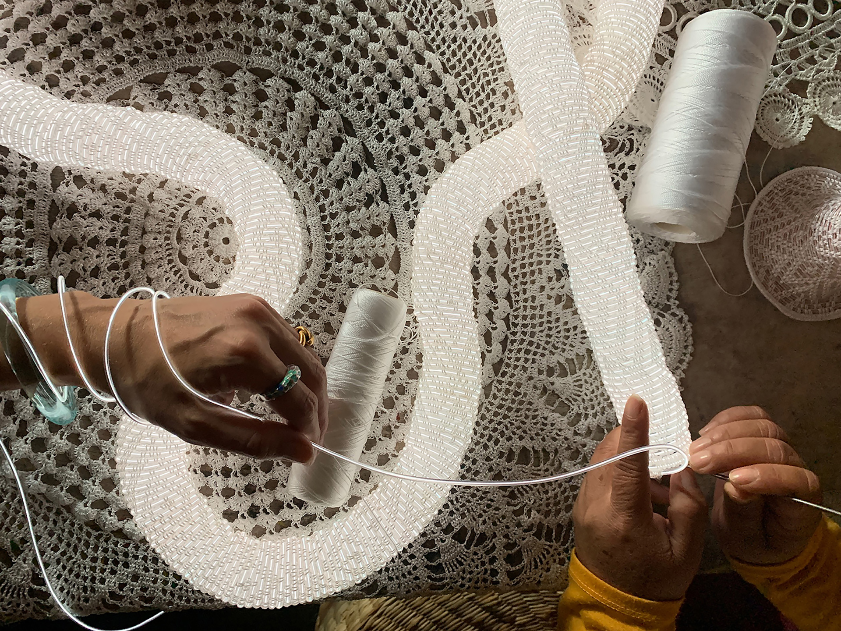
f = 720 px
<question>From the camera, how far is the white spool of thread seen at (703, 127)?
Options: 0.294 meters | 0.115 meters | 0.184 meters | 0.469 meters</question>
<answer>0.469 meters</answer>
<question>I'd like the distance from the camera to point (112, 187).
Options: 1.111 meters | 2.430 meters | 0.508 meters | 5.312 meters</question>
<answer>0.508 meters</answer>
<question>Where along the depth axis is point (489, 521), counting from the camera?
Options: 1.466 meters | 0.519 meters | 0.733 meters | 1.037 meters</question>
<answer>0.519 meters</answer>
